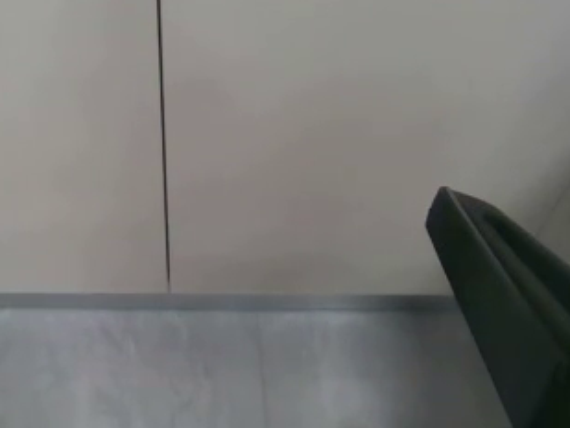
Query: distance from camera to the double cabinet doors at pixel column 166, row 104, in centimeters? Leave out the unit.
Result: 55.4
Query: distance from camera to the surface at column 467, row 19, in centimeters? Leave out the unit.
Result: 53.3
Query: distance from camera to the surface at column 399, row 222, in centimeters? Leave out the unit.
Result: 72.2
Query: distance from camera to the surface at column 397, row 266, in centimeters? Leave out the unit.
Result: 78.7
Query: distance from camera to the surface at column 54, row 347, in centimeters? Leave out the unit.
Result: 84.7
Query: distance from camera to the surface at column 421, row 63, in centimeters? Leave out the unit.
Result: 56.1
